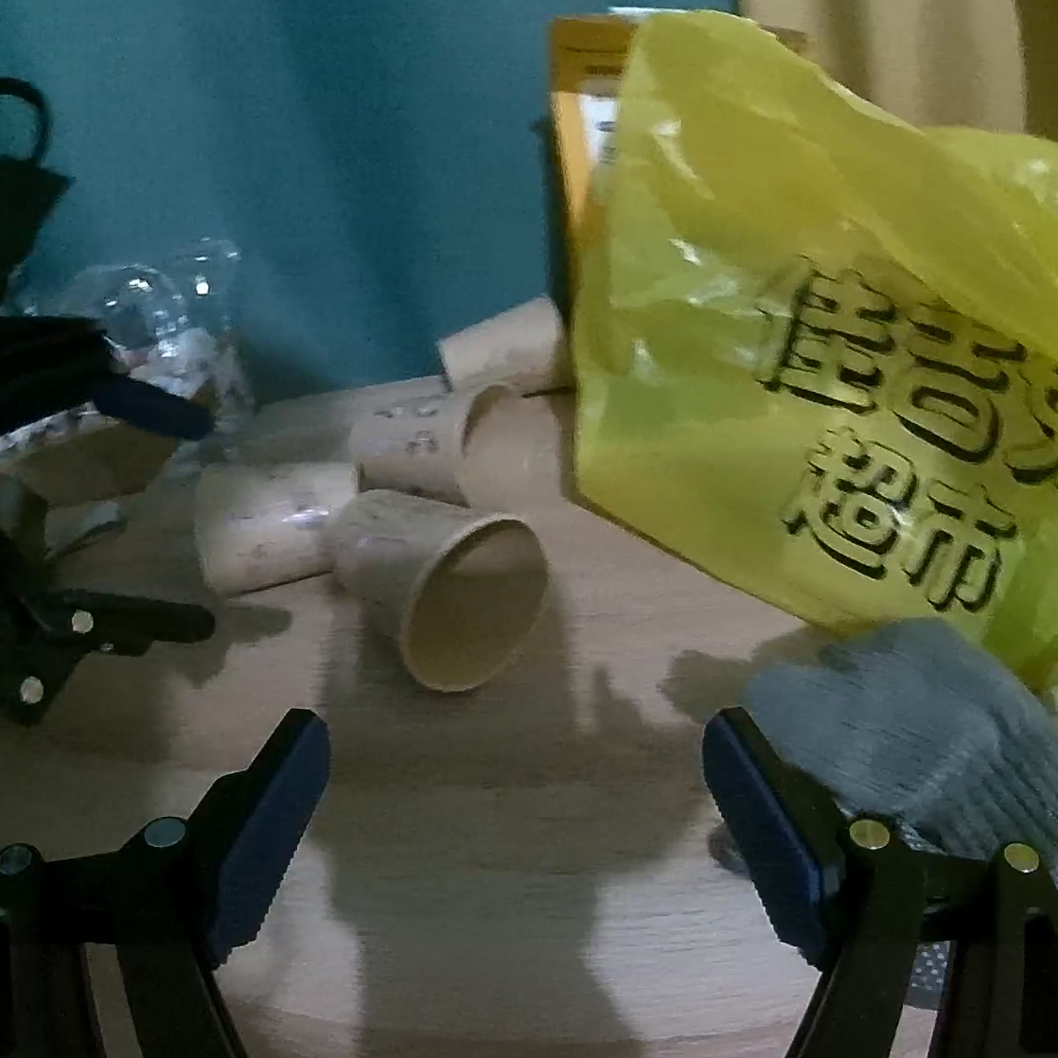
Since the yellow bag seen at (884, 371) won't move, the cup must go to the right in the image to meet it.
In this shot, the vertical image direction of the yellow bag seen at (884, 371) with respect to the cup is up.
